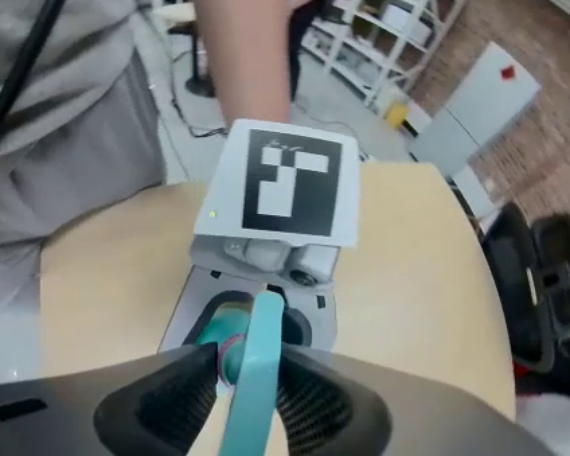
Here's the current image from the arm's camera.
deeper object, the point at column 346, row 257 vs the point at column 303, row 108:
point at column 303, row 108
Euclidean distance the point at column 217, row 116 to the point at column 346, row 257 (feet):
6
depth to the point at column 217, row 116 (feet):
5
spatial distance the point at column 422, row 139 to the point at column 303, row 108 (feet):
4
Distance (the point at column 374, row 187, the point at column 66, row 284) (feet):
2
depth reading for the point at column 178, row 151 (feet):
4
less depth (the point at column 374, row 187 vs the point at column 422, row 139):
point at column 374, row 187
